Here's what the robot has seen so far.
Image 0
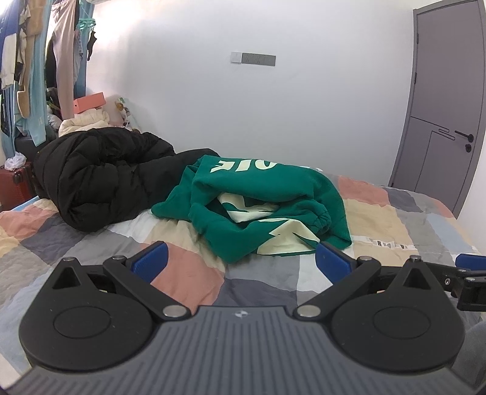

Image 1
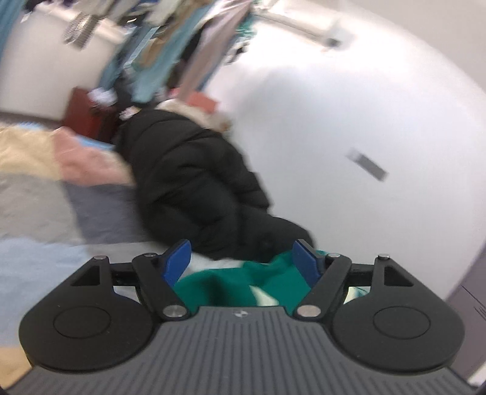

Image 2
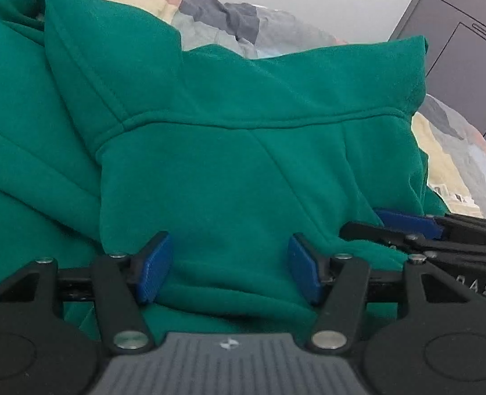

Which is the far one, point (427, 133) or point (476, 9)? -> Point (476, 9)
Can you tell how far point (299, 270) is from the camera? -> 131 mm
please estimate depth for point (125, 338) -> 63 mm
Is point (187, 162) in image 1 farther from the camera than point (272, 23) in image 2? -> No
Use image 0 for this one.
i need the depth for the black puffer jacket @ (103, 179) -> 517 mm
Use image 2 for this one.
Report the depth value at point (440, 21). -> 1507 mm
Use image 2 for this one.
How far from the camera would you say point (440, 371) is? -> 49 mm
